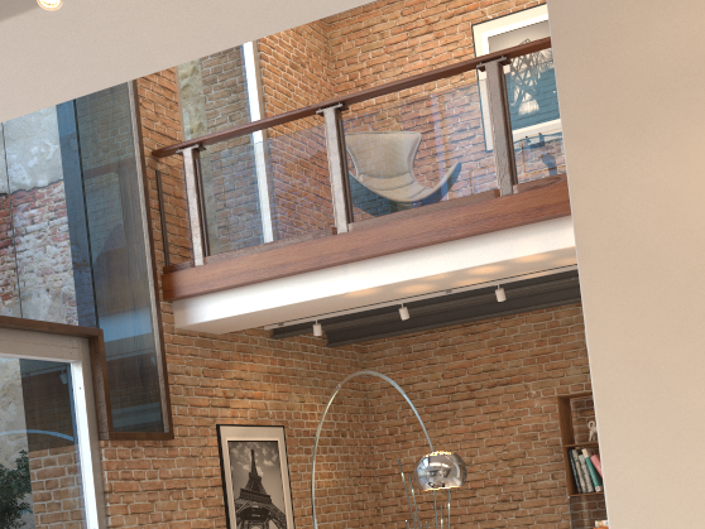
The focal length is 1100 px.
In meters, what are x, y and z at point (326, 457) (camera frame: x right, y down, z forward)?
(-0.23, 1.68, 9.55)

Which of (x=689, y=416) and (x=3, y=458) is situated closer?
(x=689, y=416)

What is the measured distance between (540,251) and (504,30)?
404cm

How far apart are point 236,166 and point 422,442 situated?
3.49 m

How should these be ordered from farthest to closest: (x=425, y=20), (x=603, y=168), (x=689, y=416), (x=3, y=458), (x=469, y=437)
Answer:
(x=425, y=20) → (x=469, y=437) → (x=3, y=458) → (x=603, y=168) → (x=689, y=416)

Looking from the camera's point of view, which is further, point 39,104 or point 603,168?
point 39,104

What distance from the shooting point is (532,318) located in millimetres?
9804

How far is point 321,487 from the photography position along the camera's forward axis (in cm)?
937

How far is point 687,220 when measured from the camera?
8.36ft

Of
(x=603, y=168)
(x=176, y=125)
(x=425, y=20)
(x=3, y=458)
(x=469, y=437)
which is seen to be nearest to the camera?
(x=603, y=168)

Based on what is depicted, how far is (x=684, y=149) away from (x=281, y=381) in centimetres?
683

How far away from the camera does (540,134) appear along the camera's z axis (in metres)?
6.90

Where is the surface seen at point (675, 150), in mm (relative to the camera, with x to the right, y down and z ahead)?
(748, -262, 2588)

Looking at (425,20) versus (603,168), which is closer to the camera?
(603,168)

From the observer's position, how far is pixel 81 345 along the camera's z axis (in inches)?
284

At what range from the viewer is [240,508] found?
8233 millimetres

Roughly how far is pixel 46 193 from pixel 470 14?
181 inches

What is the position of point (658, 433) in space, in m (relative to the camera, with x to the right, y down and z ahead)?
(0.71, 0.39, 2.50)

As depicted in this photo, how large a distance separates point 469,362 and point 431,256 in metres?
3.06

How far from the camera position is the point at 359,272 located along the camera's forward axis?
7.40m

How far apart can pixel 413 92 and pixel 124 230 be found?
3.86 m

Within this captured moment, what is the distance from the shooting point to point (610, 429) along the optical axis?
8.39 ft

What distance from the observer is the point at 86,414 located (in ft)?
23.3
